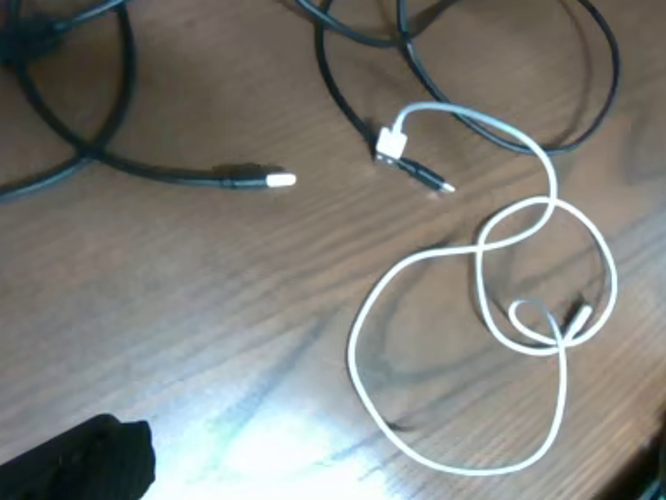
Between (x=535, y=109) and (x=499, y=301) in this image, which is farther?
(x=535, y=109)

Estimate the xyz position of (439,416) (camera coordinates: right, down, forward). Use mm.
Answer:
(61, 95, 319)

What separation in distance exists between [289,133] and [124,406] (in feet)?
0.508

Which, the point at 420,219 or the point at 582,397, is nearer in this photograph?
the point at 420,219

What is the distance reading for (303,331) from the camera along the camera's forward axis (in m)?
0.300

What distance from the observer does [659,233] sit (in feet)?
1.265

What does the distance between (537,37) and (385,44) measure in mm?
115

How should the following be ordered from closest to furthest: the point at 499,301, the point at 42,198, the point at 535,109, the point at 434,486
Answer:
the point at 42,198, the point at 434,486, the point at 499,301, the point at 535,109

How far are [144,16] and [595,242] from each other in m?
0.299

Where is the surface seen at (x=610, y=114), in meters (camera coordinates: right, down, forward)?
(0.197, -0.097, 0.380)

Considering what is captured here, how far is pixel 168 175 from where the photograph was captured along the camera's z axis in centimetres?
28.6

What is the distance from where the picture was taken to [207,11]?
11.83 inches

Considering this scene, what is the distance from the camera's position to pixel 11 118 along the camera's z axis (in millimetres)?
270

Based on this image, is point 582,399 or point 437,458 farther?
point 582,399

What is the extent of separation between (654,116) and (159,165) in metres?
0.344

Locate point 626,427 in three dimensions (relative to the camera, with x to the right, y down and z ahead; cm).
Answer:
(19.8, 12.0, 35.9)

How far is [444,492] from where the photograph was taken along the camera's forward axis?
1.033ft

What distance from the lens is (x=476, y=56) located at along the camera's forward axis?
0.349 m

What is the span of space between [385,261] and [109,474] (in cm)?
23.3

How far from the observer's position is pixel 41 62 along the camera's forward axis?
27.6 cm

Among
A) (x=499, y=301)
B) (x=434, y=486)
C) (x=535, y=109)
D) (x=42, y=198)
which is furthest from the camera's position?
(x=535, y=109)

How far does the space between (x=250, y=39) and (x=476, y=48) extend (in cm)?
14.1

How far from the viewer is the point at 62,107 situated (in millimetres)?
276
